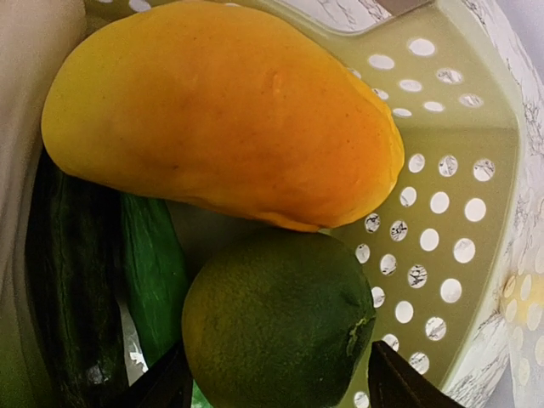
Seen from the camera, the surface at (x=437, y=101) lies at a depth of 8.1 cm.
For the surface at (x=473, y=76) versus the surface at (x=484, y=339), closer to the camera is the surface at (x=473, y=76).
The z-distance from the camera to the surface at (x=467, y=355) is 28.5 cm.
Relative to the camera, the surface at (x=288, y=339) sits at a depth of 6.8 cm.
